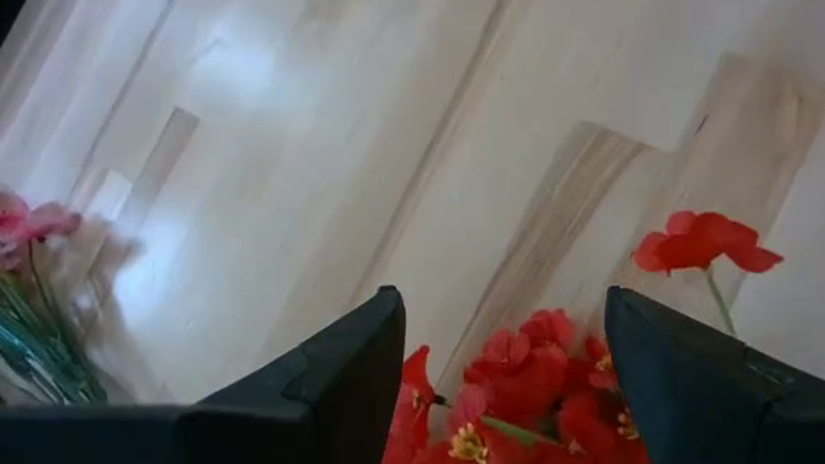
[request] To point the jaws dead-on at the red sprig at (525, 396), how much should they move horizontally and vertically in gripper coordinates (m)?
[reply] Right 0.011 m; down 0.055 m.
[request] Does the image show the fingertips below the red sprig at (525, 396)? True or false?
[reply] False.
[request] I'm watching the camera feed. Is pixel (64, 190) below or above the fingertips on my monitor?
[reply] Above.
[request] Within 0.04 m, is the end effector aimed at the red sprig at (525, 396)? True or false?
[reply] False.
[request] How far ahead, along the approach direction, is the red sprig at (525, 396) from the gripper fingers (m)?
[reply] 0.035 m.
